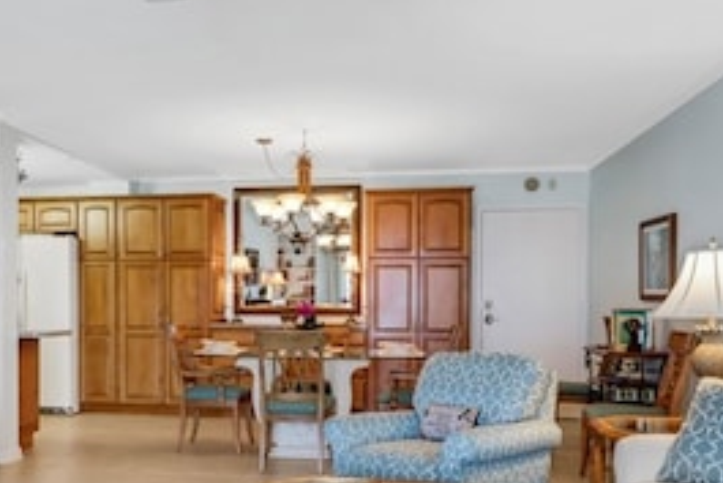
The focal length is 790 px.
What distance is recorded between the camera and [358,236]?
794cm

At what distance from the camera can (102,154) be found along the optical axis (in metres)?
6.67

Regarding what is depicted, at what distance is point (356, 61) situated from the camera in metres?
4.35

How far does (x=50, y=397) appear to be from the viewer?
7.73 m

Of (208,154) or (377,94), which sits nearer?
(377,94)

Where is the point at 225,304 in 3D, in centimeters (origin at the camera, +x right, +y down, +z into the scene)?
(-143, 66, 802)

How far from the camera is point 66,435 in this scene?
21.3 feet

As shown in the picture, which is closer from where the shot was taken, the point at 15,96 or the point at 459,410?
the point at 459,410

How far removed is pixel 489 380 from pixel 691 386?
1120mm

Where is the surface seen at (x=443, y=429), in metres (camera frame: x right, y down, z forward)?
(0.38, 0.93, 3.84)

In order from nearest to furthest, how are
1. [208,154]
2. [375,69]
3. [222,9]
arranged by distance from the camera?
[222,9] → [375,69] → [208,154]

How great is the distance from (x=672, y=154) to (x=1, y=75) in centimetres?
428

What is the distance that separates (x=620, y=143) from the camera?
268 inches

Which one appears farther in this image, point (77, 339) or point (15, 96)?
point (77, 339)

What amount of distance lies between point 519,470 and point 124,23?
269cm

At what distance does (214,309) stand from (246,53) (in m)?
4.16

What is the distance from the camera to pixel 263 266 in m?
8.12

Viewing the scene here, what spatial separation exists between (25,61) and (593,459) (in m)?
3.46

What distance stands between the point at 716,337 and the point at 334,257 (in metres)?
4.61

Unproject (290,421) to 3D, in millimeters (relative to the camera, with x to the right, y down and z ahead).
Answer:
(-519, 1295, 5503)

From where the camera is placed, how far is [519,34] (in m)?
4.00

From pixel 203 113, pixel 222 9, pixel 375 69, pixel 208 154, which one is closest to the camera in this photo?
pixel 222 9

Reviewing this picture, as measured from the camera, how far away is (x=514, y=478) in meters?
3.52
